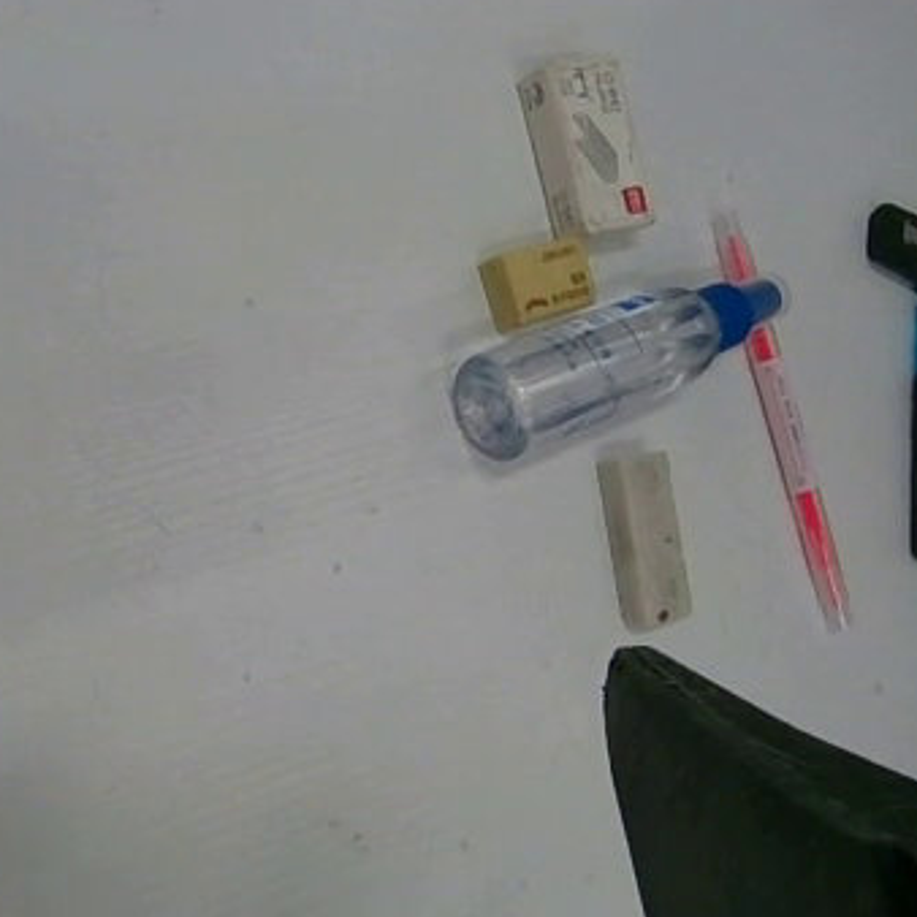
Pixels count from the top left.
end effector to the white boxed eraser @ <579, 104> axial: 23.0 cm
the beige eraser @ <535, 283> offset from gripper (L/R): right: 7.0 cm
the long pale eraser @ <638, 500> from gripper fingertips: 21.2 cm
